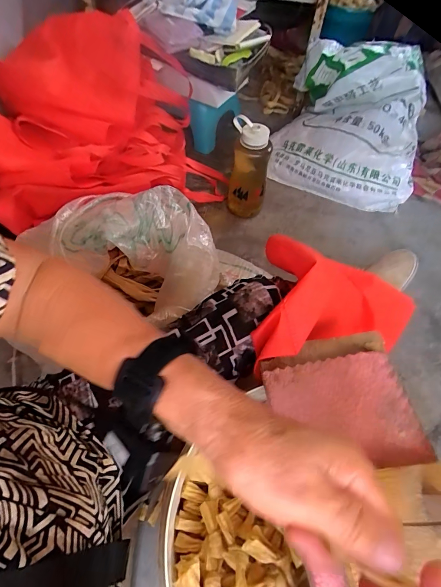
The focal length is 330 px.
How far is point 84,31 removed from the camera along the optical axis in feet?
2.86

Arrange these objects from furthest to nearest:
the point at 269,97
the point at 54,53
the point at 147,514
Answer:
the point at 269,97 > the point at 54,53 > the point at 147,514

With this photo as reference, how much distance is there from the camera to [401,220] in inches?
40.03

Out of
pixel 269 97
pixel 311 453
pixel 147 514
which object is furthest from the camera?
pixel 269 97

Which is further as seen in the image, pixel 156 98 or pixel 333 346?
pixel 156 98

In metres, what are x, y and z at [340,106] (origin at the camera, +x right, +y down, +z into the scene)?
(0.393, -0.611, 1.078)

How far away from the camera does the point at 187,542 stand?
349 mm

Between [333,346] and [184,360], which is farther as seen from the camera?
[333,346]

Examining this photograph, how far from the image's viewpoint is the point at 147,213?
464 millimetres

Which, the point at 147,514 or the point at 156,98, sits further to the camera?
the point at 156,98

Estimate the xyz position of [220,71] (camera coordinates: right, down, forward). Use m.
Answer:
(0.001, -0.590, 0.878)

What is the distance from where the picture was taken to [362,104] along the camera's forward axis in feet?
3.37

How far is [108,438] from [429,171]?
127.4cm

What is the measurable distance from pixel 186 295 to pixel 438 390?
0.58m

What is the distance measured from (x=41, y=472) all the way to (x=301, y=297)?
0.978 feet

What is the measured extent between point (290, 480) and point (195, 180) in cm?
96.4

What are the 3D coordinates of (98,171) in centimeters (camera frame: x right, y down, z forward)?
(-27.7, -27.7, 74.8)

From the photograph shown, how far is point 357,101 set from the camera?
102.9 cm

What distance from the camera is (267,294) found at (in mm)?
420

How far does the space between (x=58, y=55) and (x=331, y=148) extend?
76.0cm

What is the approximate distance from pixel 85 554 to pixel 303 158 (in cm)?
104.4

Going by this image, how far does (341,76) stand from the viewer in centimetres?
99.3

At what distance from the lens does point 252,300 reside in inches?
16.23
